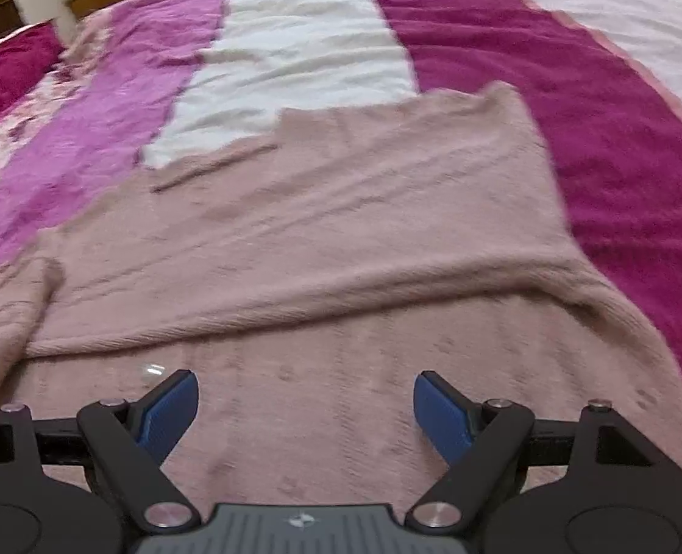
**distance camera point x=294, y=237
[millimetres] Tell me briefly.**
255mm or so.

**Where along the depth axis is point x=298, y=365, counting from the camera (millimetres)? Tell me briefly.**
197mm, roughly.

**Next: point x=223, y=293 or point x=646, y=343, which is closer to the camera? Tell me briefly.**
Closer: point x=646, y=343

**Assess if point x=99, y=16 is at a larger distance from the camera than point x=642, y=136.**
yes

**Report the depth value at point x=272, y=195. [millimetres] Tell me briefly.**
295mm or so.

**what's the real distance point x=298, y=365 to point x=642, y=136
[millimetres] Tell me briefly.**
About 249mm, straight-line.

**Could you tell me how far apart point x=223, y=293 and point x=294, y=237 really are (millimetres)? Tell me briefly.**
I'd say 51mm.

